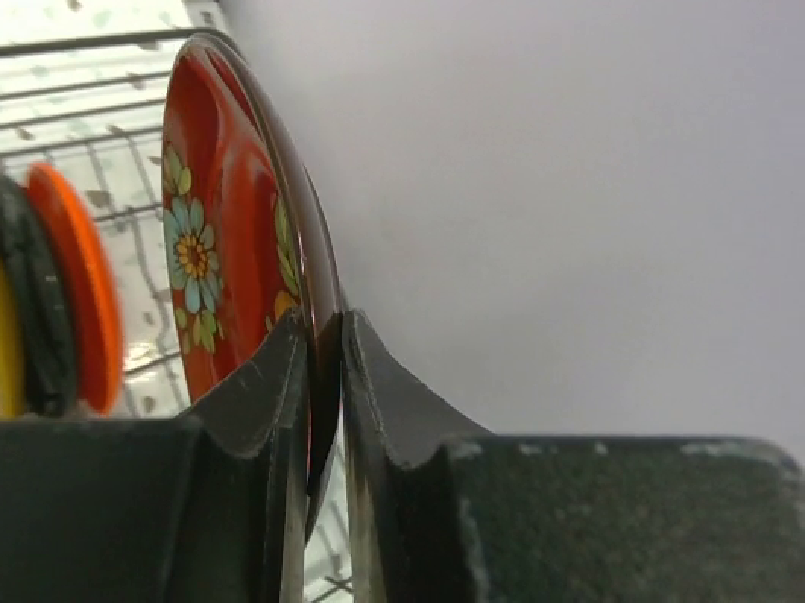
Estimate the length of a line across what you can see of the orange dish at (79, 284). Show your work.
True span ≈ 12.9 cm
Edge pixels: (54, 169), (114, 404)
Span in pixels = sqrt((114 - 54)^2 + (404 - 169)^2) = 243 px
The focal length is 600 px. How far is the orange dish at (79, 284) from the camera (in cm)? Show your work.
Distance from the camera = focal length * true span / span in pixels = 600 * 12.9 / 243 = 31.9 cm
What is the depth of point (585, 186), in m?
0.32
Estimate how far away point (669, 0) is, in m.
0.26
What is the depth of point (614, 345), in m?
0.32
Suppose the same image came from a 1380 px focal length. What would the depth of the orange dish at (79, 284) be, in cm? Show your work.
Distance from the camera = focal length * true span / span in pixels = 1380 * 12.9 / 243 = 73.3 cm
